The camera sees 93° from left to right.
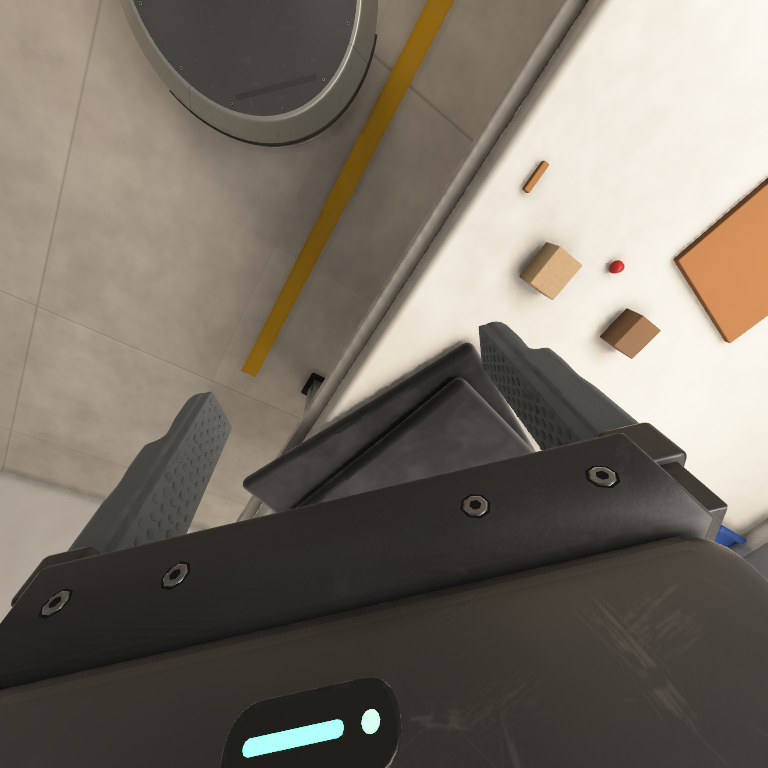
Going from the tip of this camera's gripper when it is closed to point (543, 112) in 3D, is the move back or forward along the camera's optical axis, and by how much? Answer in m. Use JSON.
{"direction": "forward", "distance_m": 0.301}

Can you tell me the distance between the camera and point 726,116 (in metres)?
0.475

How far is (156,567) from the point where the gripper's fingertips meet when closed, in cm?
9.9

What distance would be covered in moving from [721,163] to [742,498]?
32.24 inches

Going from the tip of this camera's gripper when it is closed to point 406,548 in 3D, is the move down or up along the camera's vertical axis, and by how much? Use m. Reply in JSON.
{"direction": "down", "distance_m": 0.027}

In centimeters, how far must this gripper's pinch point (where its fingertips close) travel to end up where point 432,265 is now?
42.9

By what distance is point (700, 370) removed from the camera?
680 millimetres

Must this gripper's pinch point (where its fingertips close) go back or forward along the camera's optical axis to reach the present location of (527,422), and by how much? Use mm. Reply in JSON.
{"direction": "back", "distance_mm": 37}

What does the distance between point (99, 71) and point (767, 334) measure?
65.35 inches

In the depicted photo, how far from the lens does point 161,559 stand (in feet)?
0.207

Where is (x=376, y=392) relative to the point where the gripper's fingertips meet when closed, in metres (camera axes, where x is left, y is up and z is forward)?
(-0.001, -0.017, 0.482)

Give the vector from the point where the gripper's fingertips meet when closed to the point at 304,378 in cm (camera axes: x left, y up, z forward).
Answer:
(31.2, 2.0, 133.1)

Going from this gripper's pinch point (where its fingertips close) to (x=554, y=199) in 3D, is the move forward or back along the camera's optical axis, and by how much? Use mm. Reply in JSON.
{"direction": "forward", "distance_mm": 353}

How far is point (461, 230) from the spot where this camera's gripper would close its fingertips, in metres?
0.439

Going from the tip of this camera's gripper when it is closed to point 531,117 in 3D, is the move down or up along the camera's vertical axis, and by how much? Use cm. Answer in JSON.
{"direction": "up", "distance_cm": 33.3}

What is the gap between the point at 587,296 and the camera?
58.3 cm

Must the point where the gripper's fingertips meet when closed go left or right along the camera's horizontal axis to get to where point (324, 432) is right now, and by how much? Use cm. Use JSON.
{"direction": "left", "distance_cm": 9.2}

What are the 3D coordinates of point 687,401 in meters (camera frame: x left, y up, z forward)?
(-0.601, -0.035, 0.716)

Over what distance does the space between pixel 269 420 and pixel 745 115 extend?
154.9 centimetres

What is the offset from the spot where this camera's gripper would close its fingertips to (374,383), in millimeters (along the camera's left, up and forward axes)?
(2, -1, 473)
